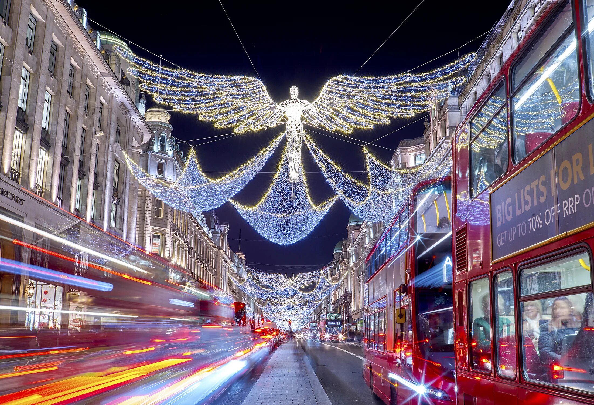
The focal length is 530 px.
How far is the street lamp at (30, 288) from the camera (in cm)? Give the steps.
Opposite edges: (32, 281), (28, 297)
Real span: about 19.7 cm
Apparent span = sqrt((32 - 28)^2 + (297 - 281)^2) = 16 px
Depth = focal length * real span / apparent span = 530 * 19.7 / 16 = 652.6 cm
